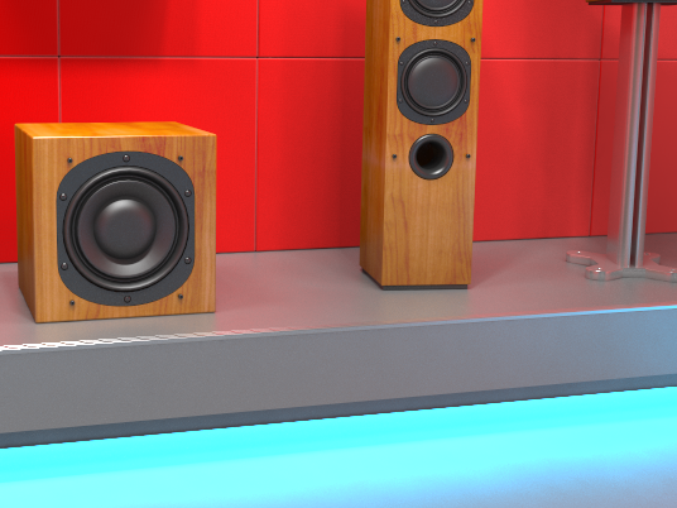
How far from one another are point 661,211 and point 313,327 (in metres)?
1.57

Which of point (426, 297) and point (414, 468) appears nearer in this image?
point (414, 468)

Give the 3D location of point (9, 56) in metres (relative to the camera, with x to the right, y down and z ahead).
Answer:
(-0.78, -0.47, 2.60)

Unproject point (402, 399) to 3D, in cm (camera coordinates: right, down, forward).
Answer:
(14, 32, 247)

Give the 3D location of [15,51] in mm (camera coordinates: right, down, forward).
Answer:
(-765, -481, 2595)

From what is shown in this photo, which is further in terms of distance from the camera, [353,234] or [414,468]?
[353,234]

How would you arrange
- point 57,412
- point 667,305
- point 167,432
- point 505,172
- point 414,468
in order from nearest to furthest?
point 57,412
point 414,468
point 167,432
point 667,305
point 505,172

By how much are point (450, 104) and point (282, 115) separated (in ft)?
1.87

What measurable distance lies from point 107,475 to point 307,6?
1353 mm

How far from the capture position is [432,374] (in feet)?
7.38

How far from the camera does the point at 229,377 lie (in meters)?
2.09

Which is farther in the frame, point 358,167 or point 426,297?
point 358,167

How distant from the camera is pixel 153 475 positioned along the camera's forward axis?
80.8 inches

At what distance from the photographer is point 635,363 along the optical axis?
242 centimetres

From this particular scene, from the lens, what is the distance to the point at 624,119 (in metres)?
2.69

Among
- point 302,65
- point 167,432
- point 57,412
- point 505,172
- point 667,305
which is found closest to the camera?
point 57,412

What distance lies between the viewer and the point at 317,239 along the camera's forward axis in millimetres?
2966

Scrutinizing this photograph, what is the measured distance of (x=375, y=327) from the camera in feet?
7.17

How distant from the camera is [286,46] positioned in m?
2.84

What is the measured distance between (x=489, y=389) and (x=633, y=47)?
2.97ft

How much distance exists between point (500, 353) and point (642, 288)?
0.47 m

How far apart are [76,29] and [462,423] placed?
128 centimetres

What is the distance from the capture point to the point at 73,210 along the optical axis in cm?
210
